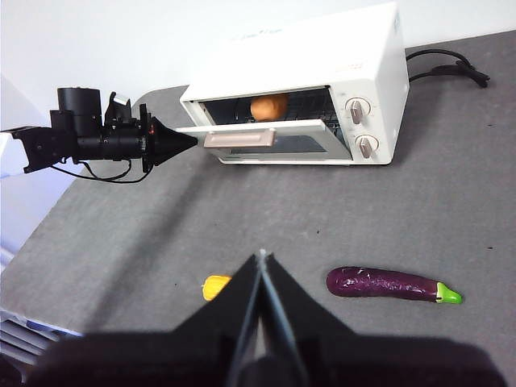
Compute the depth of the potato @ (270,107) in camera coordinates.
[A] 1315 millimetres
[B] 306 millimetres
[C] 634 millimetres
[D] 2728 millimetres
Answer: C
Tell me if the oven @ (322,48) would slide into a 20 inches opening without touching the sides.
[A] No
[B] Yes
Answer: B
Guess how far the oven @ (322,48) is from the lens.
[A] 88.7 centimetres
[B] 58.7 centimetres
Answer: B
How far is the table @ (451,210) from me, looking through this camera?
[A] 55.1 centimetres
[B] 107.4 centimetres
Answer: A
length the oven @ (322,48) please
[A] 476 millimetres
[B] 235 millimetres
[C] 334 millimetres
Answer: A
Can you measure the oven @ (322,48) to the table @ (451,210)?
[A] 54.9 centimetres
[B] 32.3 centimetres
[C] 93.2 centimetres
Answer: B
